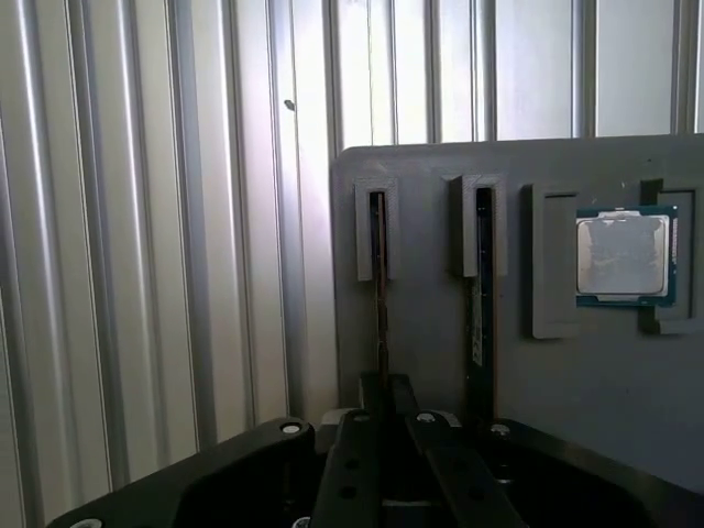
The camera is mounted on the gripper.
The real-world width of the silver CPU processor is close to 34 millimeters.
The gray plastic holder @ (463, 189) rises 27 millimeters from the table.
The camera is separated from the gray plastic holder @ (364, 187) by 156 millimeters.
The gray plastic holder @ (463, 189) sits 149 millimeters from the camera.
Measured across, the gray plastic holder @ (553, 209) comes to 16 millimeters.
